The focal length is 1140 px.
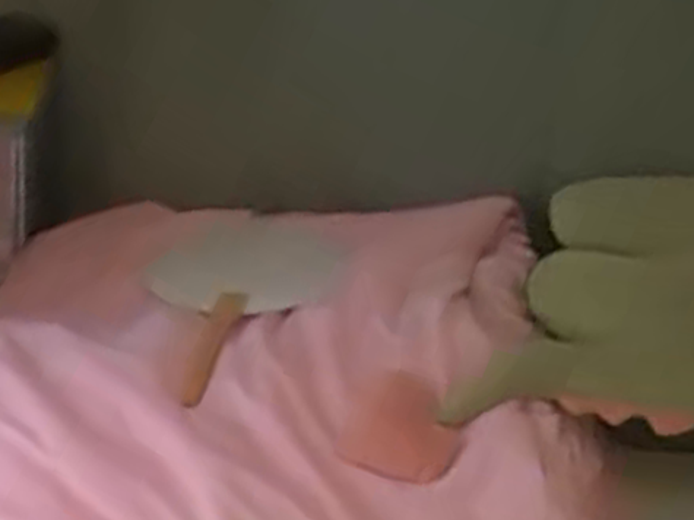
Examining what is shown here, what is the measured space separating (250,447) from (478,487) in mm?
169

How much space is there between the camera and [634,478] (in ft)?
3.10

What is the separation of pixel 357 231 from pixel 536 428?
0.35m

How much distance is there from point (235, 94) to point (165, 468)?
349mm

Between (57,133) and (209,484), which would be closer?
(209,484)

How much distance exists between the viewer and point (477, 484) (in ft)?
2.69

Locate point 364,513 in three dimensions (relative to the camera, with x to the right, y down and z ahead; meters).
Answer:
(0.013, 0.182, 0.812)

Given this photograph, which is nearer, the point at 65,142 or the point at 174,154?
the point at 174,154

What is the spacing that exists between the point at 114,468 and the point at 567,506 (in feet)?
1.10

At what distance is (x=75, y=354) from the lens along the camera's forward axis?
917 millimetres

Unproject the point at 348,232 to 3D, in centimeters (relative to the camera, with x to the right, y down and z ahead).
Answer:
(0.1, -2.6, 111.4)

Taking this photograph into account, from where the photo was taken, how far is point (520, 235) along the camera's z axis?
105.7 centimetres

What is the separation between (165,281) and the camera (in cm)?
105.5

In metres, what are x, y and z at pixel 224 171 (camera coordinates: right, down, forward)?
(-0.126, -0.091, 1.166)

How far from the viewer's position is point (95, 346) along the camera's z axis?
3.032 ft

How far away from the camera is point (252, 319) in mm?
987

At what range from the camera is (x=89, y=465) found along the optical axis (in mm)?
840

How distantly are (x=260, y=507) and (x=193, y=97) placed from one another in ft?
1.47

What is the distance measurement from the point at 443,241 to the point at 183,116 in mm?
290

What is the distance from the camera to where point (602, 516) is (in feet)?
2.84

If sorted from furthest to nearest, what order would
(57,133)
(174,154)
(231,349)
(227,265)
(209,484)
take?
(57,133) → (174,154) → (227,265) → (231,349) → (209,484)

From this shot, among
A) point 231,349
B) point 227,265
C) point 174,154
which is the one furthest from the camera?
point 174,154

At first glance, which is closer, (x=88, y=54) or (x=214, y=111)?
(x=214, y=111)
